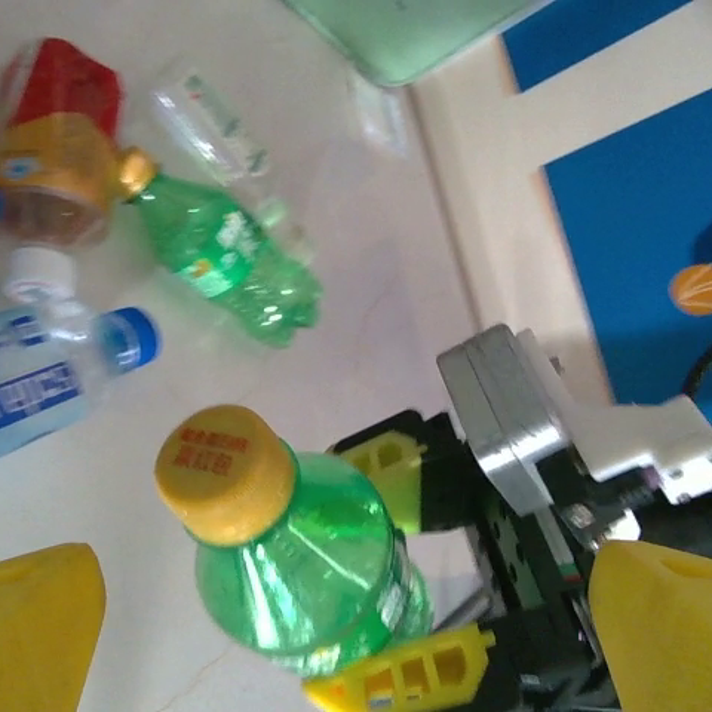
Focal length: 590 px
To shift a digital zoom from framing the orange-brown bottle seen at x=54, y=162 to framing the small green bottle seen at x=232, y=267, which horizontal direction must the view pan in the image, left or right? Right
Would the left-right distance between the small green bottle seen at x=232, y=267 and the orange-brown bottle seen at x=54, y=162 start shrinking if the small green bottle seen at x=232, y=267 rolled toward the right of the picture? No
